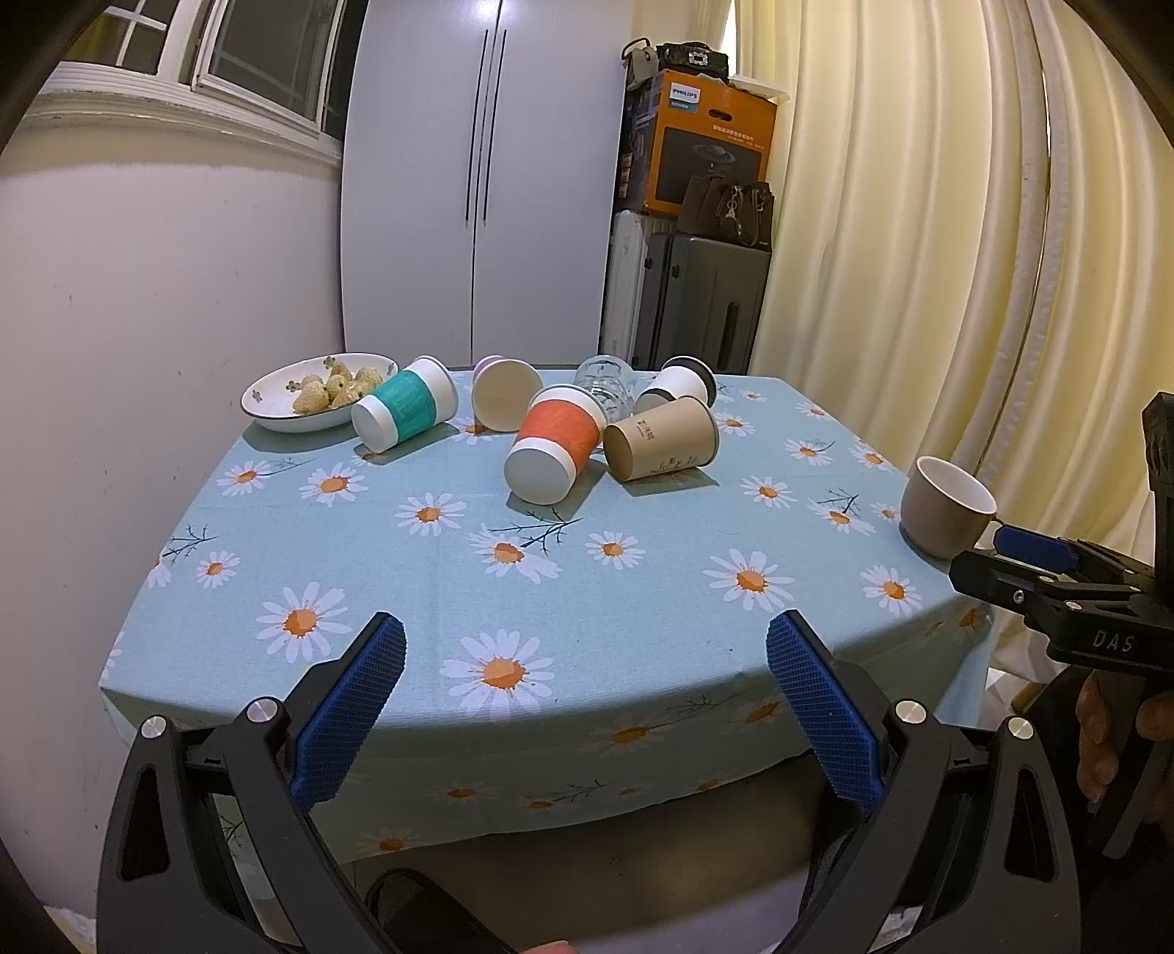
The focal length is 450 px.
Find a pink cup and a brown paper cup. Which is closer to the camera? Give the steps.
Pink cup: at (505, 395), depth ≈ 44.4 cm
Brown paper cup: at (662, 439), depth ≈ 38.1 cm
Compare the depths: 38.1 < 44.4
Closer to the camera: brown paper cup
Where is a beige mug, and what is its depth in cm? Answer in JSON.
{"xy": [947, 505], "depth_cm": 30.9}
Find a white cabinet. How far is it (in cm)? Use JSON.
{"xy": [485, 177], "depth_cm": 128.6}
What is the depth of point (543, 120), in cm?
120.3
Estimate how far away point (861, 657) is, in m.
0.276
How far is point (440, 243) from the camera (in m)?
1.386
